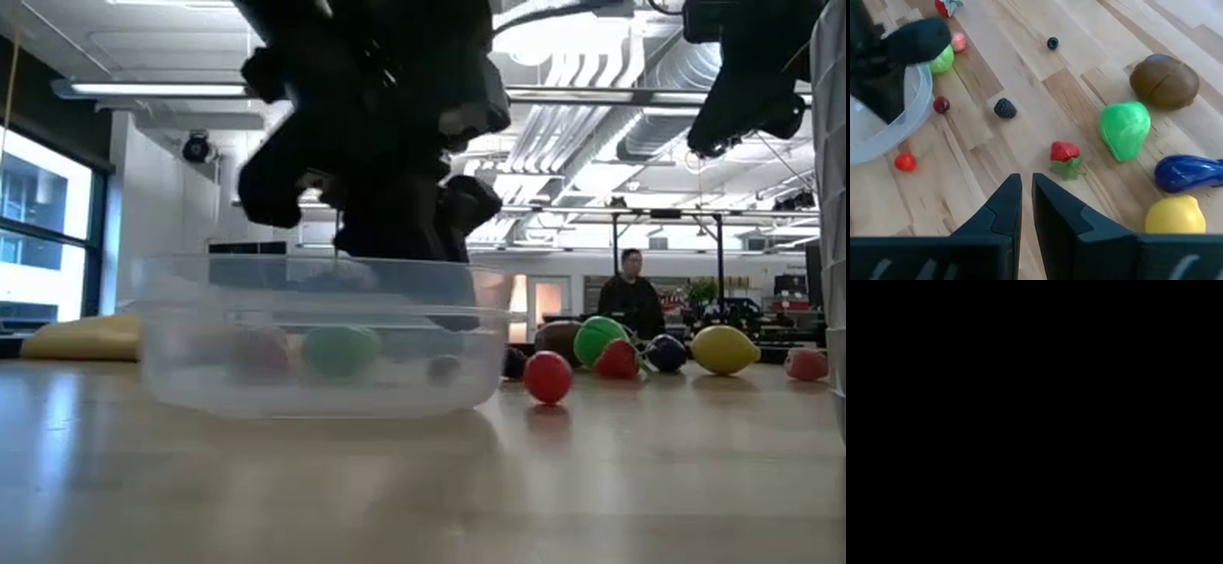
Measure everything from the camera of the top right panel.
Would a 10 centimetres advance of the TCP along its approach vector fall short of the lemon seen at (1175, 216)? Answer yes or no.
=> No
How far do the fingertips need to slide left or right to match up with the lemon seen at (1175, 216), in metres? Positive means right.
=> 0.138
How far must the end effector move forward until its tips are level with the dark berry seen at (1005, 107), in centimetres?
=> 20.4
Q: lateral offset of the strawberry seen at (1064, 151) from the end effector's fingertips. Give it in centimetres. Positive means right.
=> 5.1
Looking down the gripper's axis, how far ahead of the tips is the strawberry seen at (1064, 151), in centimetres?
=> 14.6
